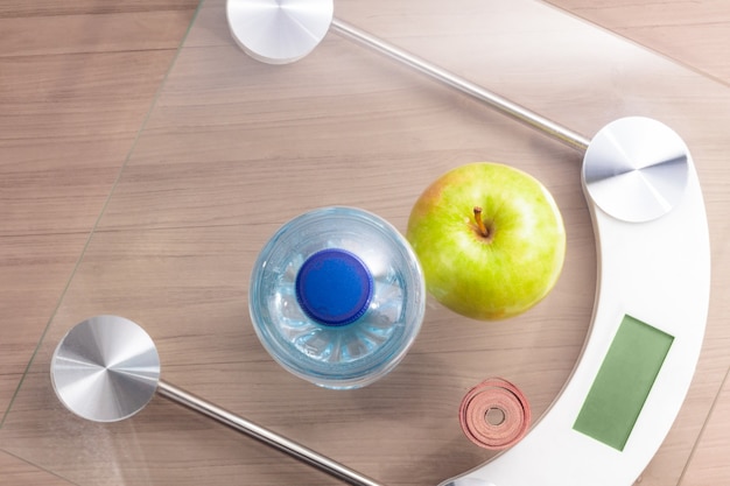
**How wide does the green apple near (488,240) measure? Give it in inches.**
2.8 inches

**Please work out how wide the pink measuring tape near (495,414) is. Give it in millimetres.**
32 millimetres

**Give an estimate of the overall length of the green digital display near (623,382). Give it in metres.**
0.059 metres

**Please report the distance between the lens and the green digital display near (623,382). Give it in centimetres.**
65.7 centimetres

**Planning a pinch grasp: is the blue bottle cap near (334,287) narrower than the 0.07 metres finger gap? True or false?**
true

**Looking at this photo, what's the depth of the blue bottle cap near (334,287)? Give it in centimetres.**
58.1 centimetres

